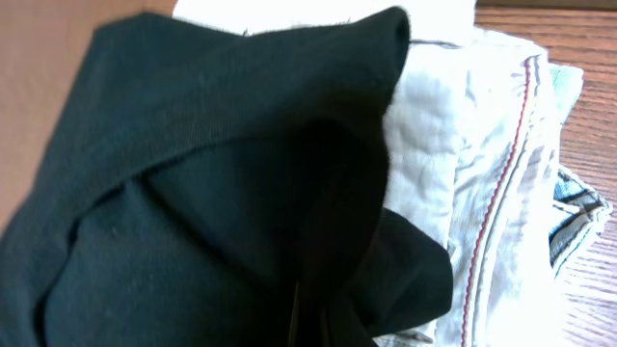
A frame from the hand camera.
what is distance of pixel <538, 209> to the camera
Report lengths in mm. 118 millimeters
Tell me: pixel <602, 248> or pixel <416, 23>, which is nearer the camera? pixel <416, 23>
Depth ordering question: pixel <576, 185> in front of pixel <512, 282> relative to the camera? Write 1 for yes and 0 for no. 0
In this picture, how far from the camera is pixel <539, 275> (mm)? 115 millimeters
